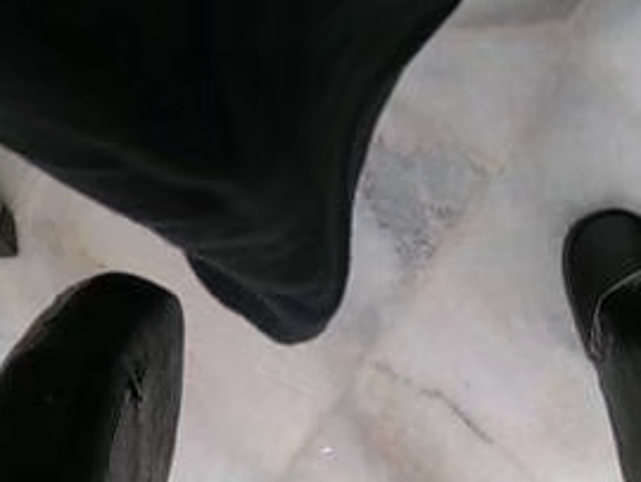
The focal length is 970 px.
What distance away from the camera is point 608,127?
0.630m

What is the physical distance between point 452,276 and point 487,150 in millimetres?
88

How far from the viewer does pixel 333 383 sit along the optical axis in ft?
2.198

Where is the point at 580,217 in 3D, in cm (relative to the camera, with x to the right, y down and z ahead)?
(17.3, -1.5, 63.7)

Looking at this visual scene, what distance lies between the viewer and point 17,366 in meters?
0.077

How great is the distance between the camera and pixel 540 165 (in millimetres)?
638

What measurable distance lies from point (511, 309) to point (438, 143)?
0.402 feet

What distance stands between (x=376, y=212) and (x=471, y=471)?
7.51 inches

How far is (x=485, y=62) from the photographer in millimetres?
636

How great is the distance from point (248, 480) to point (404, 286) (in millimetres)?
180

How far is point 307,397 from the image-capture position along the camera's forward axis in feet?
2.209

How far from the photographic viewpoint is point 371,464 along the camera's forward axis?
2.202ft

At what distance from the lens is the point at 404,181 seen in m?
0.651

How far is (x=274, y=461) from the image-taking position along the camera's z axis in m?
0.681

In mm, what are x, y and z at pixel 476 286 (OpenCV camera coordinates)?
(106, 31, 650)

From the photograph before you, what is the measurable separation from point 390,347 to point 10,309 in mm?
278

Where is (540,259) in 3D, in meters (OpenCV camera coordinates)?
(0.147, 0.013, 0.643)
